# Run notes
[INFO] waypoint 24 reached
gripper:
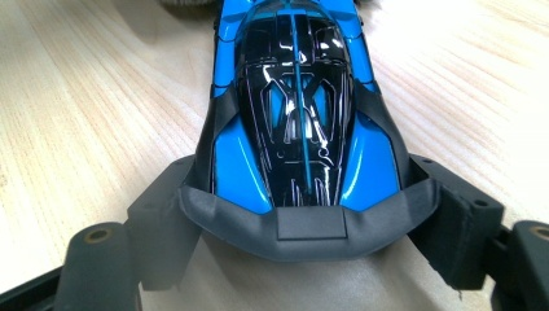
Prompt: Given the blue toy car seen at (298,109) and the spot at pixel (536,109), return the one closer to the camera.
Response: The blue toy car seen at (298,109).

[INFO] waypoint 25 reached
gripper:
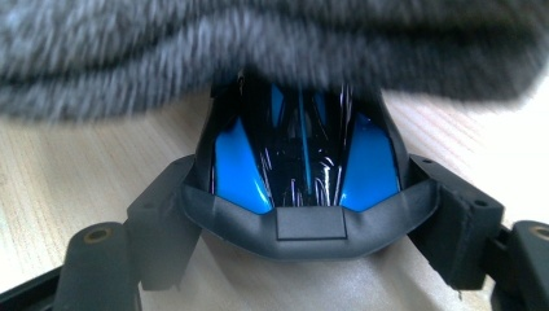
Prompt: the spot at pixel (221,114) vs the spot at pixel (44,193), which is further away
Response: The spot at pixel (44,193).

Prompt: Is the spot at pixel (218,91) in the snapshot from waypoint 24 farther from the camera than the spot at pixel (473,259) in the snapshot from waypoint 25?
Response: Yes.

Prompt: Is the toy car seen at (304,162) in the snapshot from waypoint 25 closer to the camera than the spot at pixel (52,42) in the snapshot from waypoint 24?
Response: Yes.

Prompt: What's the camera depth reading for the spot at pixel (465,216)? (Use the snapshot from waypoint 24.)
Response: 0.062 m.

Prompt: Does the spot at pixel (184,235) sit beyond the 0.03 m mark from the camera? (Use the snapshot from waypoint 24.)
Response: Yes.

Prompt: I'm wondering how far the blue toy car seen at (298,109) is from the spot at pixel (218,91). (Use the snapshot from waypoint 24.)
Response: 0.028 m.

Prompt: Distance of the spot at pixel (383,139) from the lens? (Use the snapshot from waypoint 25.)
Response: 0.078 m.

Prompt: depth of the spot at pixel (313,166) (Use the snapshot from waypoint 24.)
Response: 0.074 m.

